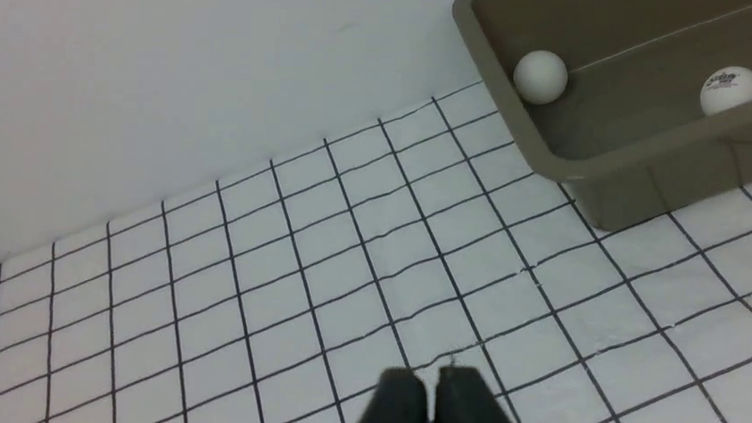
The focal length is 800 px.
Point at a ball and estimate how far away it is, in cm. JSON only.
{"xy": [541, 70], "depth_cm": 58.6}
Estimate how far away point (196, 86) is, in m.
0.609
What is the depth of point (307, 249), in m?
0.587
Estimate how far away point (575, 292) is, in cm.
49.6
